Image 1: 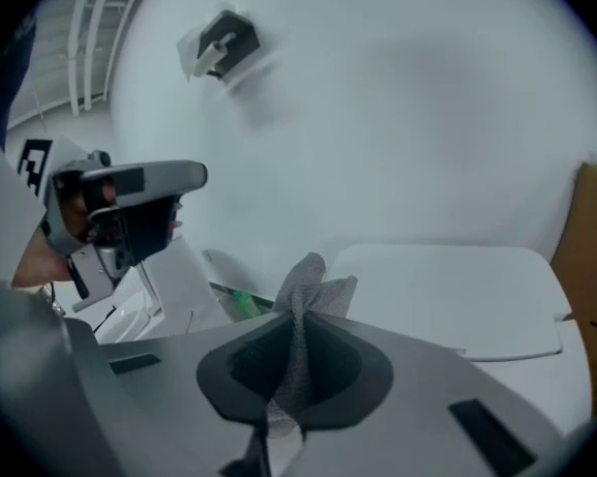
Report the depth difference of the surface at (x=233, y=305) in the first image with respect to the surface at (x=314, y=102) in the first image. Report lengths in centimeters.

I'd say 69.3 cm.

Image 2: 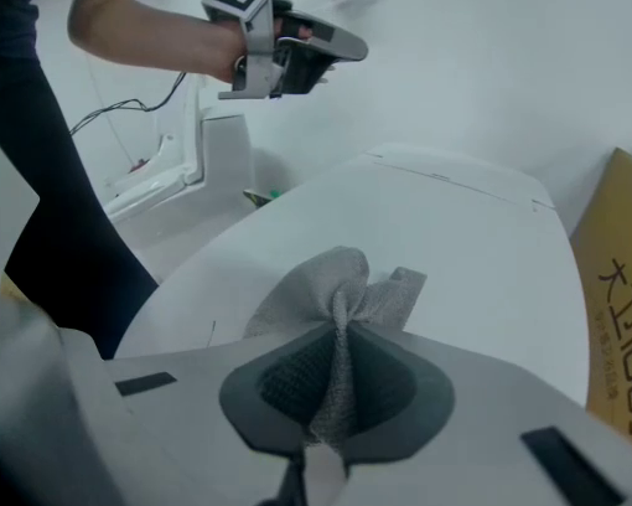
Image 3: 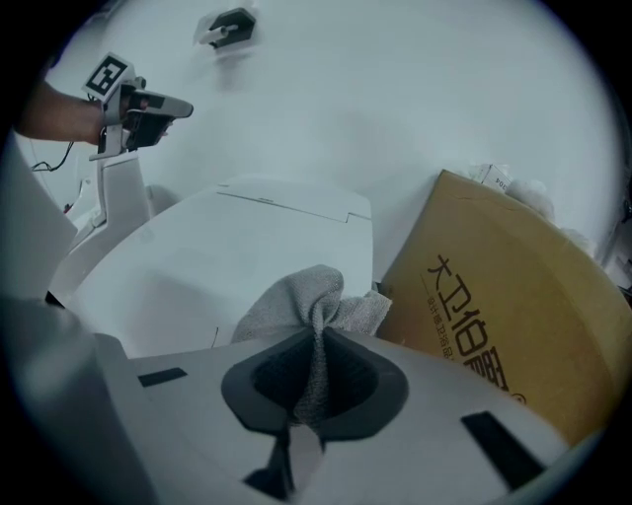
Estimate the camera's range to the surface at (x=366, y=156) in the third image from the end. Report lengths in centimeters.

30.2 cm, roughly.

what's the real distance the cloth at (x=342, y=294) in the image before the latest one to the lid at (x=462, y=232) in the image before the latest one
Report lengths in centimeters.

About 16.3 cm, straight-line.

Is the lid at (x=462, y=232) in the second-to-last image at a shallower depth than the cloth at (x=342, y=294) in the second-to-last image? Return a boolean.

False

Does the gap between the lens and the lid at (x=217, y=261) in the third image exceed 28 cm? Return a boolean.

False

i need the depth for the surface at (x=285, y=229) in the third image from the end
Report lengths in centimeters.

51.9 cm or so.

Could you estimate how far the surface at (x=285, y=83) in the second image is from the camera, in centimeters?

Maybe 19.0 cm.

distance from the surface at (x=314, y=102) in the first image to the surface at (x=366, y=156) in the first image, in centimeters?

I get 17.2 cm.

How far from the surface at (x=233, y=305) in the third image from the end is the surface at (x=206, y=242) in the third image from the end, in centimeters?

46.0 cm or so.

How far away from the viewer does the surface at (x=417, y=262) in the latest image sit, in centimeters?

It's about 47.3 cm away.

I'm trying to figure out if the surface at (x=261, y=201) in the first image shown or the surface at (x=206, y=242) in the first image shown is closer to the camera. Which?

Going with the surface at (x=261, y=201) in the first image shown.

